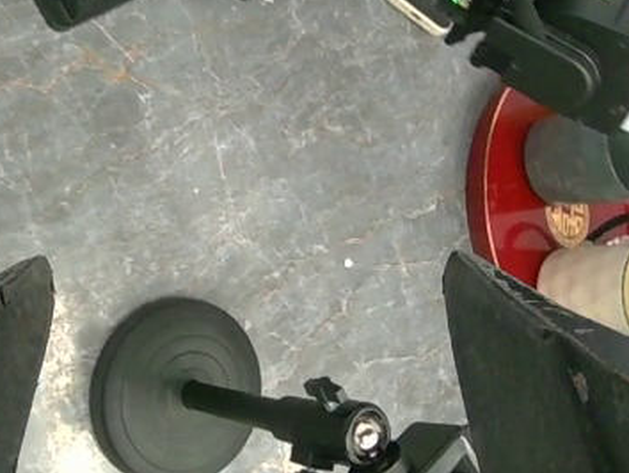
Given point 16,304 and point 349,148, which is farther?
point 349,148

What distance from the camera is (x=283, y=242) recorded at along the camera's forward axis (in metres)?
0.49

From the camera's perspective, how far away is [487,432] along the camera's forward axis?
0.13 m

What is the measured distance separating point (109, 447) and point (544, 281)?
398 millimetres

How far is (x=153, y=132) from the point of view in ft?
1.43

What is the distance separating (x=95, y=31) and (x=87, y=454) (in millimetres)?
253

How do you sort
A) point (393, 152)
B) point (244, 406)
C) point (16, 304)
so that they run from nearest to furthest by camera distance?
1. point (16, 304)
2. point (244, 406)
3. point (393, 152)

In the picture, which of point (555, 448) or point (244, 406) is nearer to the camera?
point (555, 448)

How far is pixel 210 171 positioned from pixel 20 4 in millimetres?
157

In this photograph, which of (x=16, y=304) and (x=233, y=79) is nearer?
(x=16, y=304)

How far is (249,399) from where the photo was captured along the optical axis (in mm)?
362

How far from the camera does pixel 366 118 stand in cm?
54.8

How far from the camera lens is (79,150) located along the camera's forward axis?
1.328 feet

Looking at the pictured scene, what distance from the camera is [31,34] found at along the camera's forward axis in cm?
39.0

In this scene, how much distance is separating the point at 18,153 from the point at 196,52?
140 millimetres

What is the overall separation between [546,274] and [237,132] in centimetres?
32.7

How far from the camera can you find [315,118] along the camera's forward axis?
20.33 inches

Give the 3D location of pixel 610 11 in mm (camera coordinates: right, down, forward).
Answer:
(124, -94, 294)

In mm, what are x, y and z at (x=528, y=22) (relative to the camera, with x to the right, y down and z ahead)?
(93, -94, 305)

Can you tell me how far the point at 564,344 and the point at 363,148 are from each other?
454 mm

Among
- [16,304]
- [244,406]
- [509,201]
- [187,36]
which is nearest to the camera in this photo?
[16,304]

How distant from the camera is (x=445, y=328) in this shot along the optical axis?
1.919 feet

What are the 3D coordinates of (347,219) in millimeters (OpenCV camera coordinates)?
(24, -14, 529)
